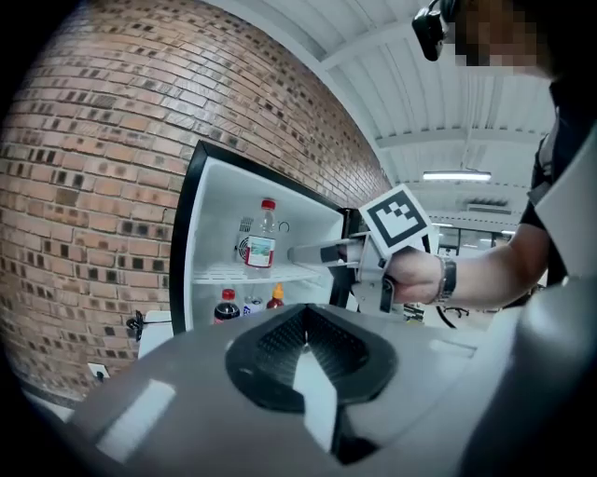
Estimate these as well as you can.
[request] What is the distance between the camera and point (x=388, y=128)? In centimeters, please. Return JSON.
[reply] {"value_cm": 155.1}
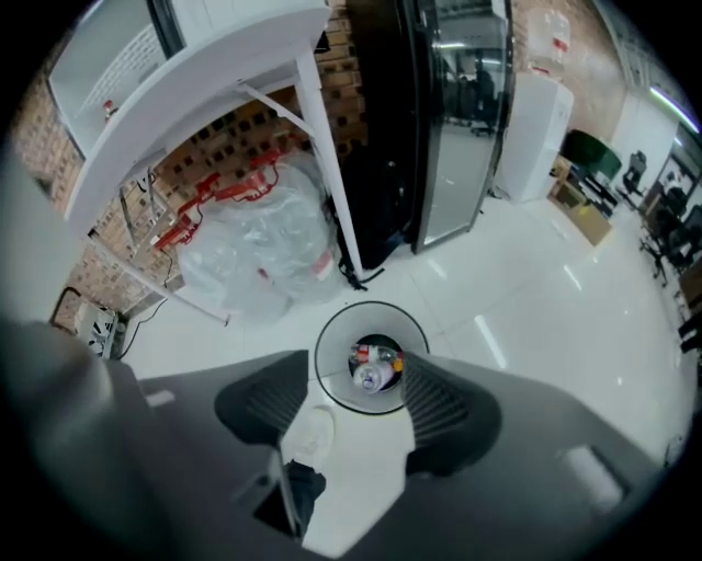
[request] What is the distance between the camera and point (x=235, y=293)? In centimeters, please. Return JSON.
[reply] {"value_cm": 43.6}
